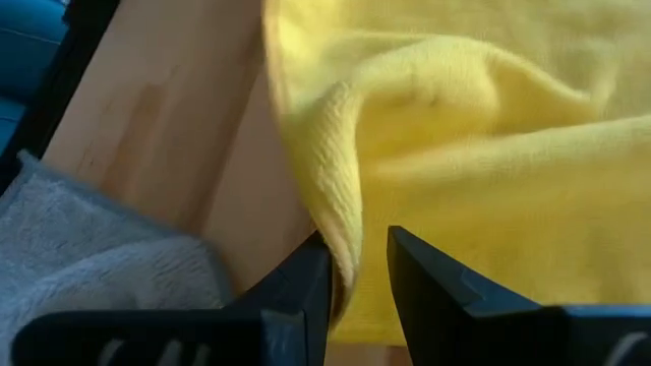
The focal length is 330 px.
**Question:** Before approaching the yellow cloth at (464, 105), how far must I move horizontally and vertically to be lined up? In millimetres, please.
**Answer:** Right: 43 mm, up: 39 mm.

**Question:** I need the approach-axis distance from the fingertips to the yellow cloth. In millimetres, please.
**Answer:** 41 mm.

